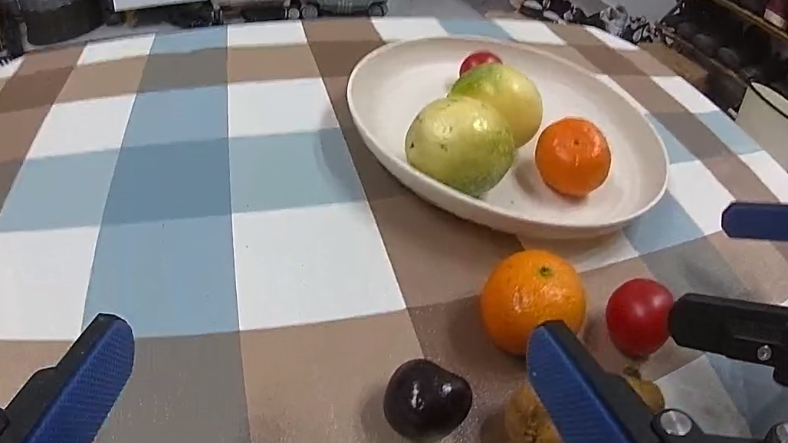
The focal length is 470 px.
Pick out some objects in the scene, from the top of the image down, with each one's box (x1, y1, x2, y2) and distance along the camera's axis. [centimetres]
- white round plate: [347, 38, 668, 238], 29.1 cm
- orange fruit: [535, 117, 611, 198], 21.2 cm
- orange fruit: [480, 251, 586, 356], 14.8 cm
- red cherry tomato: [606, 278, 674, 359], 14.7 cm

